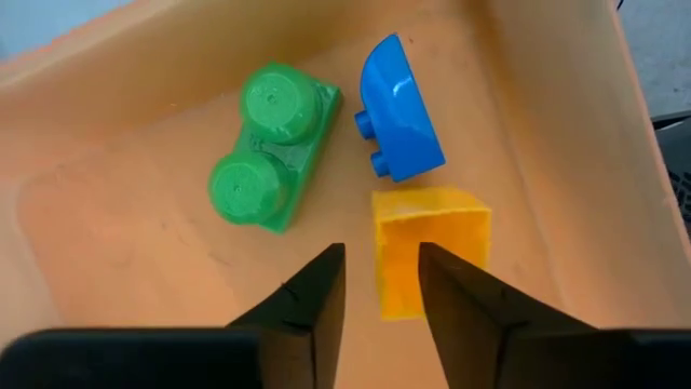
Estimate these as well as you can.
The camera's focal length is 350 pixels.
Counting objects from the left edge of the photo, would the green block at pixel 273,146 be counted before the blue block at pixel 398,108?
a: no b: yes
b
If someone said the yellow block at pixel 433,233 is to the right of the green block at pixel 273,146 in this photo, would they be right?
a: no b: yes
b
